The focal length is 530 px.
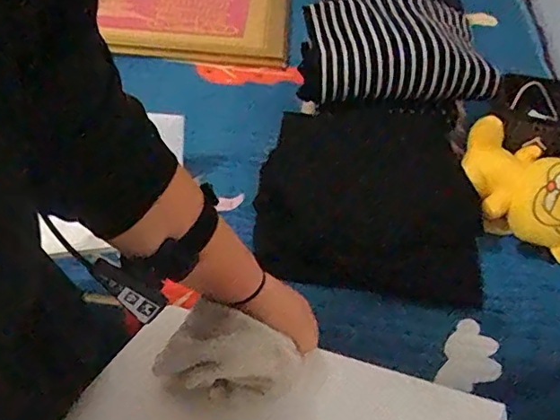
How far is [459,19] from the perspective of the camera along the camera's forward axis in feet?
2.819

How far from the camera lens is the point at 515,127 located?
2.427ft

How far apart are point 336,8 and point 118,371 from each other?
645 mm

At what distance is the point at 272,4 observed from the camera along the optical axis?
1207 millimetres

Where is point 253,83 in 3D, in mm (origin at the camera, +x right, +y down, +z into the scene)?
(-49, -229, 990)

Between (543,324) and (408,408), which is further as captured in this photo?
(543,324)

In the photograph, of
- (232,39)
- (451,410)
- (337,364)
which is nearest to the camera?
(451,410)

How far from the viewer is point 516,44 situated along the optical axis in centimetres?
120.8

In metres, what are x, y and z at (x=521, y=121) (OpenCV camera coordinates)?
(0.330, -0.119, 0.737)

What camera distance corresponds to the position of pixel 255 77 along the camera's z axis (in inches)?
39.66

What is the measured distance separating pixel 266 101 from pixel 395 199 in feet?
0.994

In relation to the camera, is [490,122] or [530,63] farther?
[530,63]

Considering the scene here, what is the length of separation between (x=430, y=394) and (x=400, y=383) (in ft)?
0.088

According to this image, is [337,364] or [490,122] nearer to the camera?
[337,364]

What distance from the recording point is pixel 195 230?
0.416m

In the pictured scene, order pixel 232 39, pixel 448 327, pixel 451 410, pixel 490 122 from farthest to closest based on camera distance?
pixel 232 39, pixel 490 122, pixel 448 327, pixel 451 410

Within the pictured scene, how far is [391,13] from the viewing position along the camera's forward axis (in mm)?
824

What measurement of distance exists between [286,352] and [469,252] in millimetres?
415

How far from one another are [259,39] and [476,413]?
881mm

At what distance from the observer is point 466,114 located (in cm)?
78.8

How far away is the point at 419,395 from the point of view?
1.416 ft

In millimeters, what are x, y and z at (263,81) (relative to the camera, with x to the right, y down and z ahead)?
(-31, -235, 1000)

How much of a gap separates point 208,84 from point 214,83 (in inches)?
0.41
